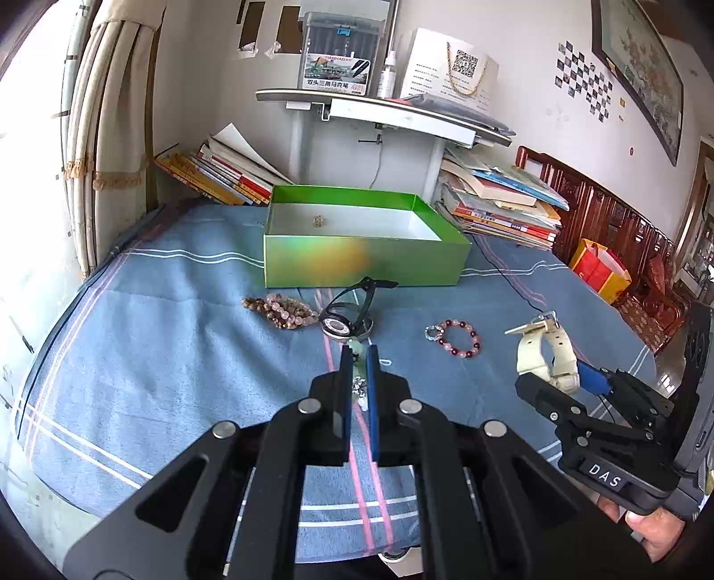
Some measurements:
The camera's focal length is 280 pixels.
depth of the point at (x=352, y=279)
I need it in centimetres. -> Depth: 34.9 centimetres.
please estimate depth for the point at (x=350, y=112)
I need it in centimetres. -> It's 35.0 centimetres away.
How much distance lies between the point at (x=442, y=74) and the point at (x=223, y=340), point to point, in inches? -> Around 25.1 inches.
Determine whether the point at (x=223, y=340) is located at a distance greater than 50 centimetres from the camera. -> no
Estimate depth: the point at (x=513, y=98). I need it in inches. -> Depth: 23.3 inches.
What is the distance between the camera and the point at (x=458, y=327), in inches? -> The point at (x=458, y=327) sits about 12.7 inches away.
